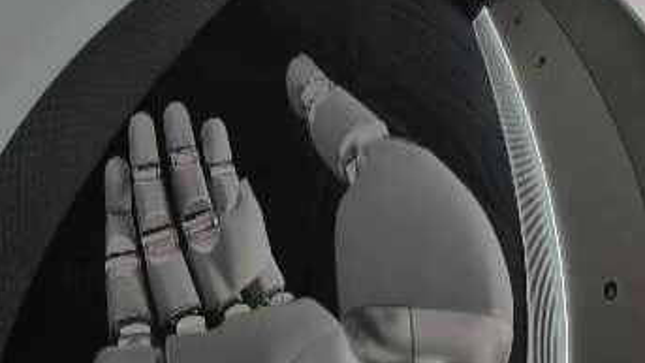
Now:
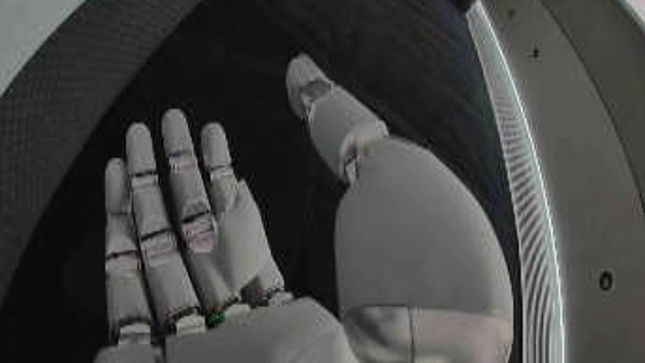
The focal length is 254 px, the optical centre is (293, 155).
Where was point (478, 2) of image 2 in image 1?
[484, 10]
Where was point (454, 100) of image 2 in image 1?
[459, 108]
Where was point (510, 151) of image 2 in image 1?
[516, 157]
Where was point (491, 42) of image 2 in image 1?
[496, 49]
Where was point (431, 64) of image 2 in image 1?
[436, 73]
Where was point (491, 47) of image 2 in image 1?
[496, 54]
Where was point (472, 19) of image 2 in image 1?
[478, 27]
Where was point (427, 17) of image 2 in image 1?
[432, 26]
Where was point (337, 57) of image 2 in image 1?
[343, 67]
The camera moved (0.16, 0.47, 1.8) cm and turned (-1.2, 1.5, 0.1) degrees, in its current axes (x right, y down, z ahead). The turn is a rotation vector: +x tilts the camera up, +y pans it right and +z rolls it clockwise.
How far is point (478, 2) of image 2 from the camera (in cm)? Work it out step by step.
Same point in image 1: (484, 10)
Lens distortion: too large to triangulate
Depth ≈ 134.0 cm
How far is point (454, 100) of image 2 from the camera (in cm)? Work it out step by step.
Same point in image 1: (459, 108)
Lens distortion: too large to triangulate
Depth ≈ 102.4 cm
